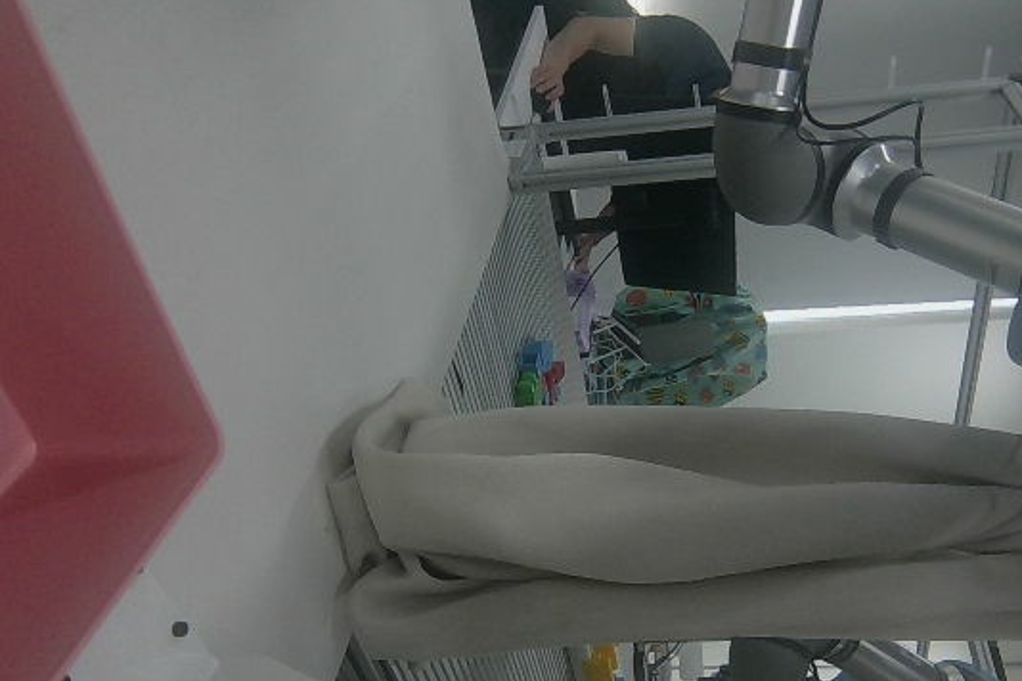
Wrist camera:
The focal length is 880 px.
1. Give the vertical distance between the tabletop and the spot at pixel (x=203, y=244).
0.0 centimeters
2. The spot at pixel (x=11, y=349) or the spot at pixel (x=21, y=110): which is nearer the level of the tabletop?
the spot at pixel (x=11, y=349)
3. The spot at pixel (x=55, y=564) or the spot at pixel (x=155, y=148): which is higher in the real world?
the spot at pixel (x=55, y=564)
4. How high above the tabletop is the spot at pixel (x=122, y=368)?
7.1 centimeters
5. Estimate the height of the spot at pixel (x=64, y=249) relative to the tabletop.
7.4 centimeters
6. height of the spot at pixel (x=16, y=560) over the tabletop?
4.3 centimeters
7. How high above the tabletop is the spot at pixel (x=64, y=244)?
7.5 centimeters
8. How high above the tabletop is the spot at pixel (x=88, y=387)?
4.8 centimeters
